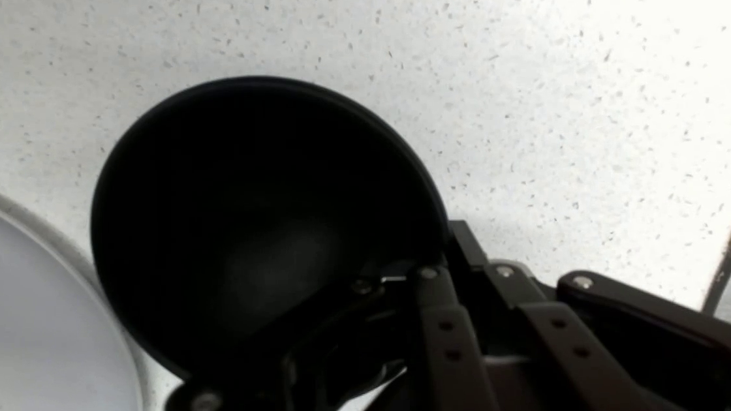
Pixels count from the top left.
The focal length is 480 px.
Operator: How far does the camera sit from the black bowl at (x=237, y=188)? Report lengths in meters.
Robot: Maybe 0.191 meters.
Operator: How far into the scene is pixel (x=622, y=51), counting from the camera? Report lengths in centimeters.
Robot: The camera is 21.3 centimeters from pixel (x=622, y=51).
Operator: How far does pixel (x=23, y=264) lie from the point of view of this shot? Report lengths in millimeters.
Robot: 272 millimeters or so.
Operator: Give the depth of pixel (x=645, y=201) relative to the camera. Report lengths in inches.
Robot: Around 9.4 inches.
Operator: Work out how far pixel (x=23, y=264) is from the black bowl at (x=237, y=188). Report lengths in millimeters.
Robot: Just about 173 millimeters.
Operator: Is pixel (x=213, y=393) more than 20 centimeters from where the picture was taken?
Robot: No.
